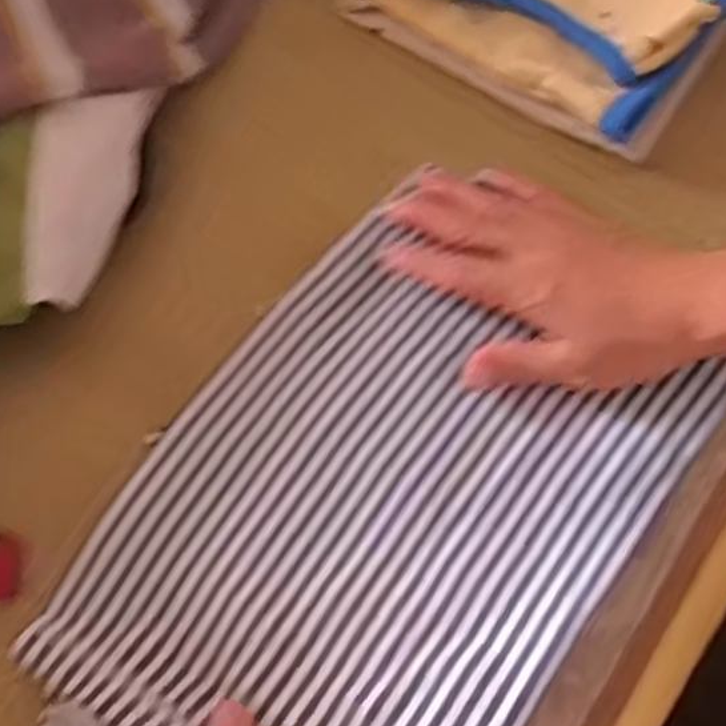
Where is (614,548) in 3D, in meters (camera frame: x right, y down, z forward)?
(0.117, 0.083, 0.437)

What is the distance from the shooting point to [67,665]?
1.420 ft

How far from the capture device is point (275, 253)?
511 millimetres

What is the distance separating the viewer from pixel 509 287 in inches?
17.62

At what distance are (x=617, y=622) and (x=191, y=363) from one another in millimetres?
240

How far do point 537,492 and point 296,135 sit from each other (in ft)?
0.78

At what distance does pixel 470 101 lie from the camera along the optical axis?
1.716 feet

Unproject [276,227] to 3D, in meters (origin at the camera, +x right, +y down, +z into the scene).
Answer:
(-0.047, -0.076, 0.515)

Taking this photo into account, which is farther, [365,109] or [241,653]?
[365,109]

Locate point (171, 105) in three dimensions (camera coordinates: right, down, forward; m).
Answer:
(-0.113, -0.153, 0.546)

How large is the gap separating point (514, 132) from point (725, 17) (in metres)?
0.13

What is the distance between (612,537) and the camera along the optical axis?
0.44 metres

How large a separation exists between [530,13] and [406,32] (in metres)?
0.07

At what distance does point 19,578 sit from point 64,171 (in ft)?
0.64

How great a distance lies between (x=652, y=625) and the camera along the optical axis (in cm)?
43.9

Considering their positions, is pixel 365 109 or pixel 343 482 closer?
pixel 343 482

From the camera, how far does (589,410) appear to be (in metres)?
0.45

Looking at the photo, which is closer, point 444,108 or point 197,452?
point 197,452

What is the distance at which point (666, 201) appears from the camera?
49.6 cm

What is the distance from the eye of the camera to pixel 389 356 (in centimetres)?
47.1

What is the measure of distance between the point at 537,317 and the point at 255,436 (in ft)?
0.49
